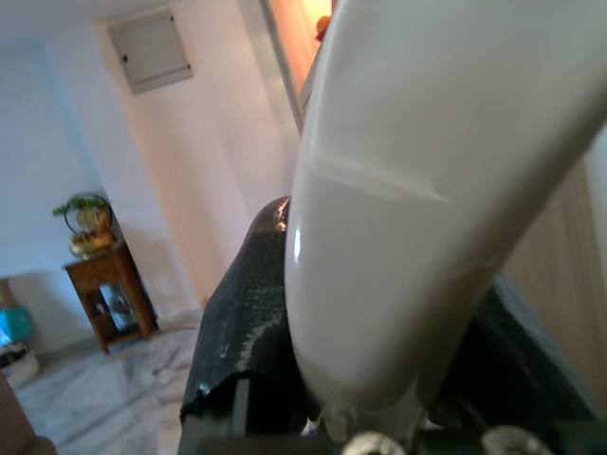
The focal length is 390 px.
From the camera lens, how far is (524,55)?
0.159 feet

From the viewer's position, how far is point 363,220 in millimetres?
60

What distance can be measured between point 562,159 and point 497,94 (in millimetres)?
13

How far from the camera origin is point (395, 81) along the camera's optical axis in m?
0.055

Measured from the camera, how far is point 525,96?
0.162 ft

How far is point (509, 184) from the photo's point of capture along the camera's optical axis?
5.3cm

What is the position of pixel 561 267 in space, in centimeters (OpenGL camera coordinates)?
(61.3, -10.8, -91.2)

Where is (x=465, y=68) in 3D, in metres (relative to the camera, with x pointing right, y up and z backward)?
(0.021, 0.020, -0.051)

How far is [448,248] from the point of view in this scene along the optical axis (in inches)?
2.25

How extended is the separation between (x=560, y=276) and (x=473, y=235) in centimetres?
104.8

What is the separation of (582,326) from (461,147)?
3.741ft

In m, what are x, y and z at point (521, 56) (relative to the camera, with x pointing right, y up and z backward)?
(0.028, 0.021, -0.049)

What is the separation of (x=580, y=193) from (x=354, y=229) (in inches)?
40.80

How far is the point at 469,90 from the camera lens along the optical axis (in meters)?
0.051

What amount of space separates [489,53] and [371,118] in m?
0.017

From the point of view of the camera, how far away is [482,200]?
5.5cm

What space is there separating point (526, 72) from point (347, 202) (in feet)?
0.096

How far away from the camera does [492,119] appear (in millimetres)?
51
